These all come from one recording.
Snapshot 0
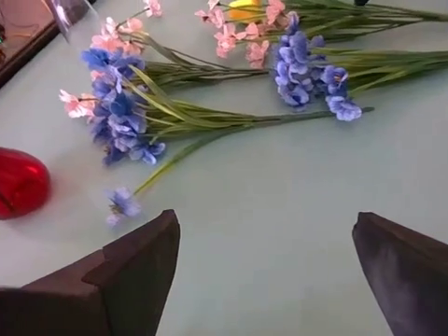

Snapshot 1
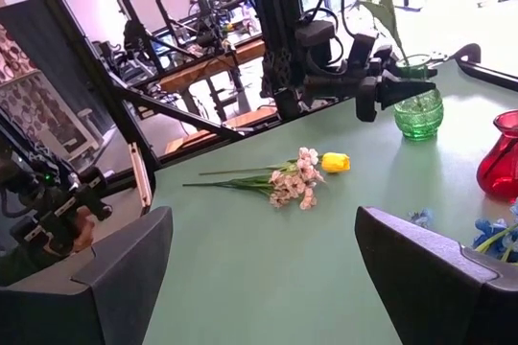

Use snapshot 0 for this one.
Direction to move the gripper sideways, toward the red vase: left.
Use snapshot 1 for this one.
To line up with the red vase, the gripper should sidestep right.
